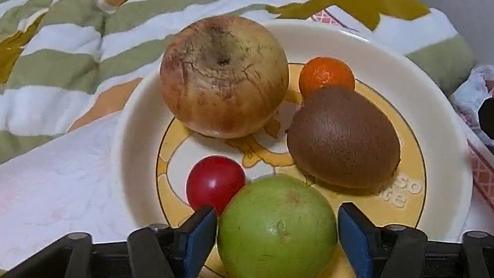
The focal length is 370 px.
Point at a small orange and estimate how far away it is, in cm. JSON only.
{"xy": [322, 72], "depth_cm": 22.6}
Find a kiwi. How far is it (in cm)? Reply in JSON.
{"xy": [344, 141], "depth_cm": 18.6}
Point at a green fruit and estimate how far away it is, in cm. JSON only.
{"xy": [277, 229], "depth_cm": 13.8}
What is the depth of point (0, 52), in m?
0.512
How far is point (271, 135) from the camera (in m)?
0.232
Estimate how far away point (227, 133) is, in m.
0.199
